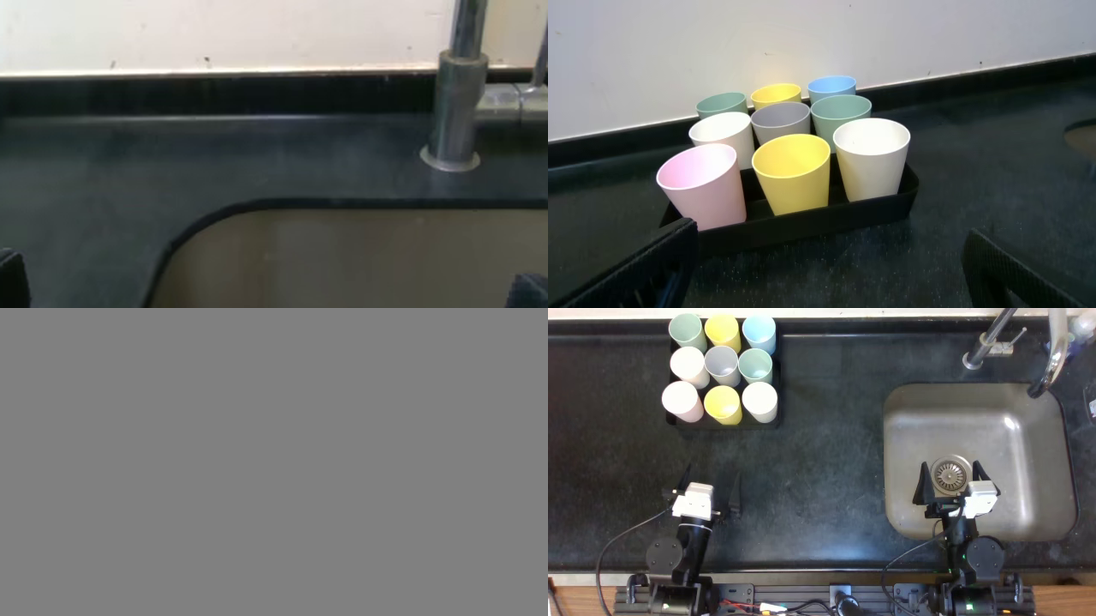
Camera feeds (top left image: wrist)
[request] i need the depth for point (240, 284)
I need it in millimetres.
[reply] 402
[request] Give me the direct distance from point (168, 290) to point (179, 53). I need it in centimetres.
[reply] 25.5
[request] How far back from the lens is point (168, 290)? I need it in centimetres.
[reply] 33.4
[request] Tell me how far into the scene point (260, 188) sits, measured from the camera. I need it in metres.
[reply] 0.399
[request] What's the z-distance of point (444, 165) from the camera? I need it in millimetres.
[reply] 413
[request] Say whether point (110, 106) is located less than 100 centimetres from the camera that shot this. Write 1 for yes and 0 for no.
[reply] 1
